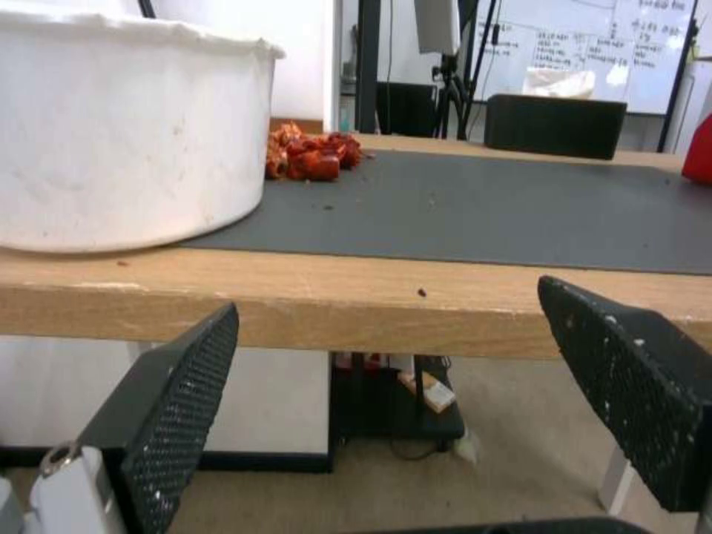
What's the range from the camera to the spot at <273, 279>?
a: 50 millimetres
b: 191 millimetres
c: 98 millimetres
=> b
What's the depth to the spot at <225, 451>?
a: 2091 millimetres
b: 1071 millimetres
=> b
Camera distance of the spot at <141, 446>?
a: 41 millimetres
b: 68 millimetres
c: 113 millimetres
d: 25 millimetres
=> b
